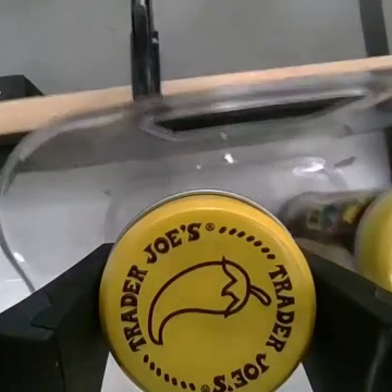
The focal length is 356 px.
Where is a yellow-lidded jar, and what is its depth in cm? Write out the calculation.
Pixel: (207, 293)
Edges: (100, 292), (315, 292)
Size in the image = 315 - 100 = 215 px
True size ≈ 4.7 cm
Distance from the camera = focal length · true size / size in the image = 356 · 4.7 / 215 = 7.8 cm
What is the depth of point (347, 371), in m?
0.069
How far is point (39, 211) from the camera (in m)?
0.218
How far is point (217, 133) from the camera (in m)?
0.208
